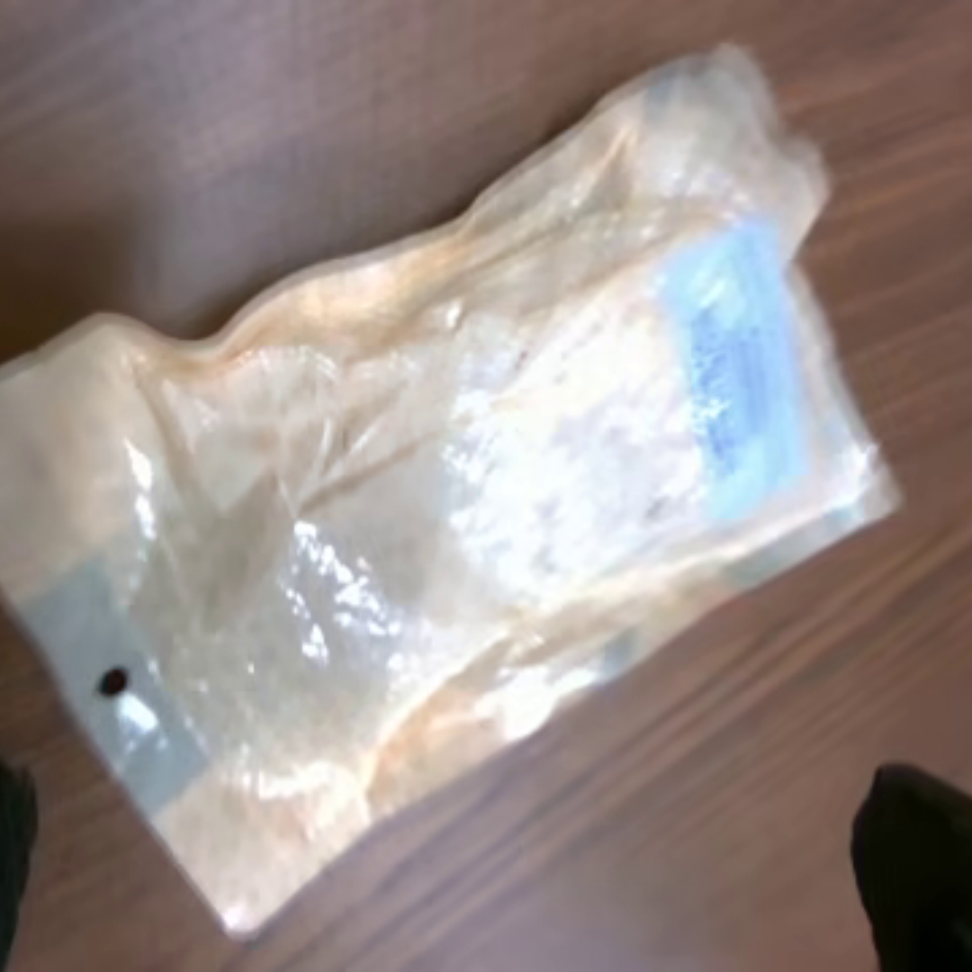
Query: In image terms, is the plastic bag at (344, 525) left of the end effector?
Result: yes
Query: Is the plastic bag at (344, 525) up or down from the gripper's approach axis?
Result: down
